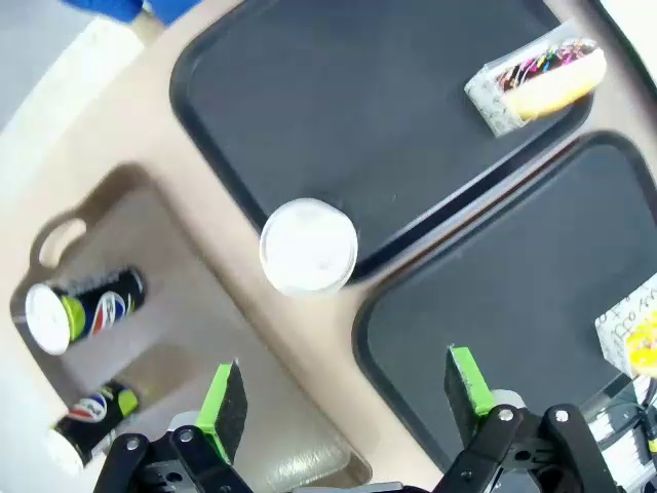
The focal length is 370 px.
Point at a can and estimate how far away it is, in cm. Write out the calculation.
Position in the image: (309, 248)
Edge pixels: (260, 246), (357, 246)
Apparent size = 357 - 260 = 97 px
Actual size ~ 5.1 cm
Depth = focal length * actual size / apparent size = 370 * 5.1 / 97 = 19.5 cm
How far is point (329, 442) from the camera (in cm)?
33.7
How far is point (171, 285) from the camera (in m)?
0.325
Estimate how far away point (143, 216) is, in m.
0.319
